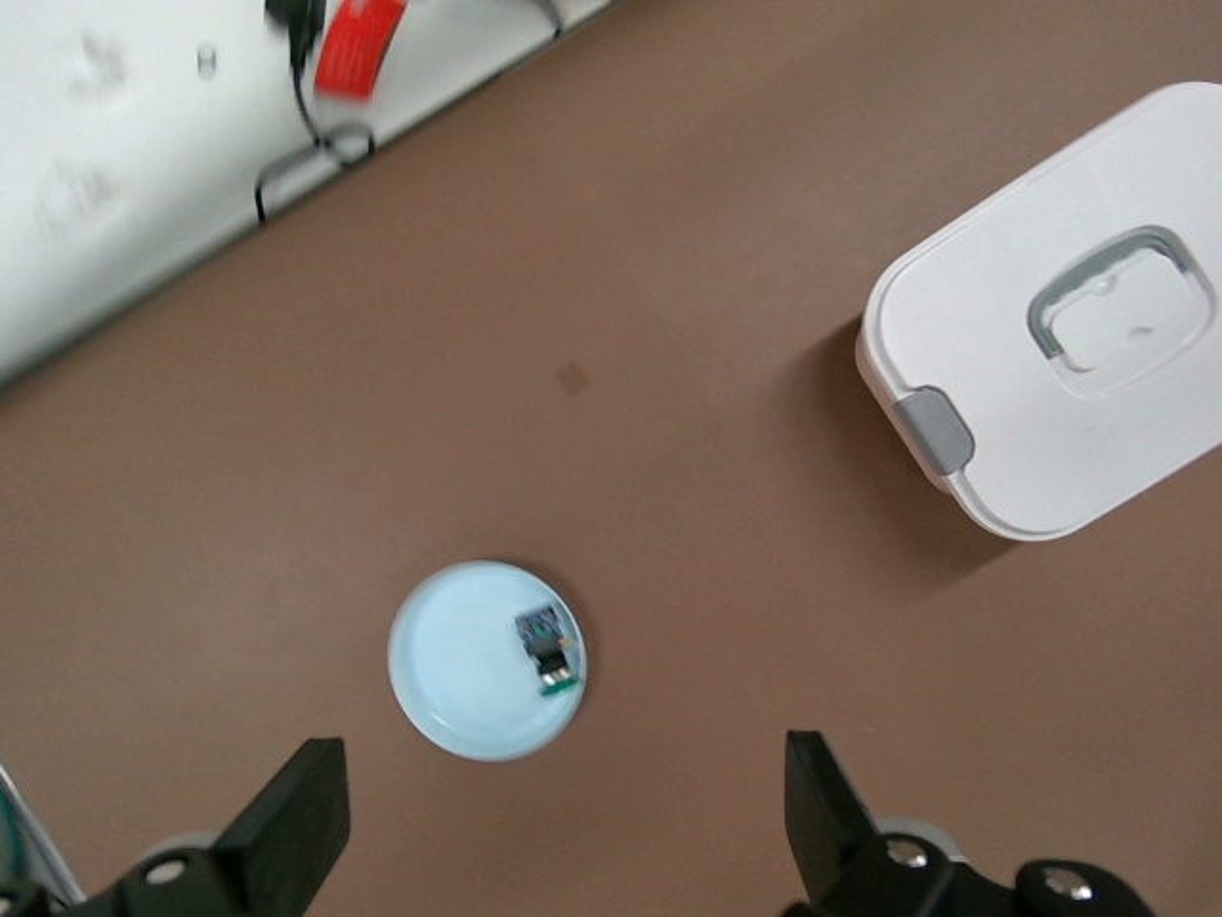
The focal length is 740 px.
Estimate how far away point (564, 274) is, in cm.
70.2
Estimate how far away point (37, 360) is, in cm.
73.0
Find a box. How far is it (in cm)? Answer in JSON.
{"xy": [1070, 383], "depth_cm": 53.1}
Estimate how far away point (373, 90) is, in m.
0.694
